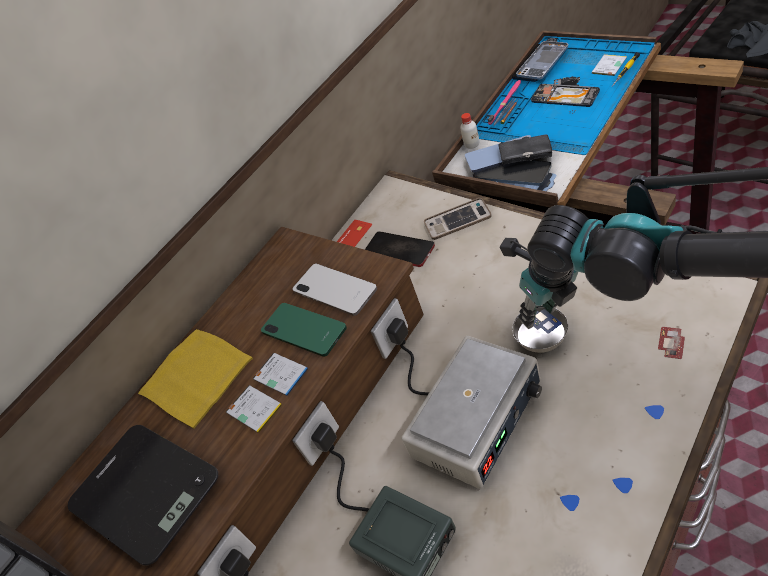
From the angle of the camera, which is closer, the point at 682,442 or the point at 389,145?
the point at 682,442

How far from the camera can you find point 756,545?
5.426ft

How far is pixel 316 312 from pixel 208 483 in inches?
14.12

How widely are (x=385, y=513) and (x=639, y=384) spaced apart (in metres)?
0.474

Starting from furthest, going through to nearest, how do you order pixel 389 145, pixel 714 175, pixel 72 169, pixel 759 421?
pixel 759 421 > pixel 389 145 > pixel 72 169 > pixel 714 175

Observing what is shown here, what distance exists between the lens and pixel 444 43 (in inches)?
71.48

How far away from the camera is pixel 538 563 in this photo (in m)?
1.023

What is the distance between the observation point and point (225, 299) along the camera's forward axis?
1.368 m

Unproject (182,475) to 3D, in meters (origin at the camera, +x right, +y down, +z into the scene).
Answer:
(-0.317, 0.295, 1.095)

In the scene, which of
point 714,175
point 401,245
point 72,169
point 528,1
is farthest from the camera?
point 528,1

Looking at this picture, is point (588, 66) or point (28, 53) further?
point (588, 66)

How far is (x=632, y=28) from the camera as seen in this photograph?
2.950 m

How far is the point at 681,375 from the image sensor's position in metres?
1.158

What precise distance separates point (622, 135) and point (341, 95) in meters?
1.599

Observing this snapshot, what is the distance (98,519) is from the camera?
1084mm

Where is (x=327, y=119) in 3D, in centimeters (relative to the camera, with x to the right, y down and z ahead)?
(-12.3, -36.7, 151.8)

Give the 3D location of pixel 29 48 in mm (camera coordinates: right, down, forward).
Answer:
(-498, -336, 978)

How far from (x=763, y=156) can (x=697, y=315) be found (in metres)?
1.559

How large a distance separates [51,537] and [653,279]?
3.253 feet

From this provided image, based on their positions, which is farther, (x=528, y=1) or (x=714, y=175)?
(x=528, y=1)

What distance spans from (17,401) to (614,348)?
0.992 metres

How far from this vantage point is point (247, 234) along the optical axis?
140.9cm

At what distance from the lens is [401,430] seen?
123.6 centimetres
